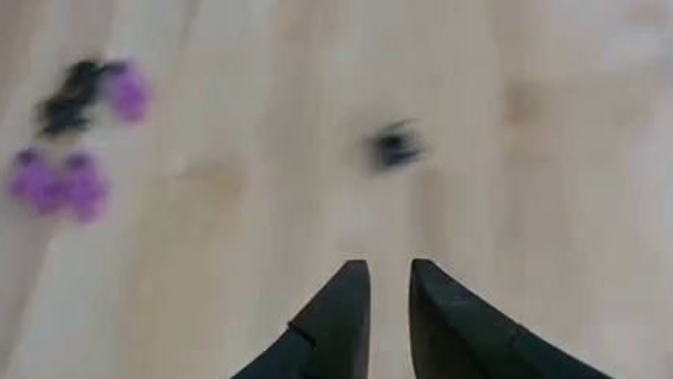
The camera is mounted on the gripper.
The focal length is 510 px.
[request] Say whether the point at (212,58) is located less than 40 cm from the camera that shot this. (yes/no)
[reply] yes
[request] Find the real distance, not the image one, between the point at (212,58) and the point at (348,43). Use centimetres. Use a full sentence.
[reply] As the crow flies, the point at (212,58) to the point at (348,43) is 8.0 cm.
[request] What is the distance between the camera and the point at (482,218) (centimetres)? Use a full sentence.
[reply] Looking through the camera, the point at (482,218) is about 25.9 cm away.
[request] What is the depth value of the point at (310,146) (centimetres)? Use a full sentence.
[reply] The point at (310,146) sits 27.4 cm from the camera.
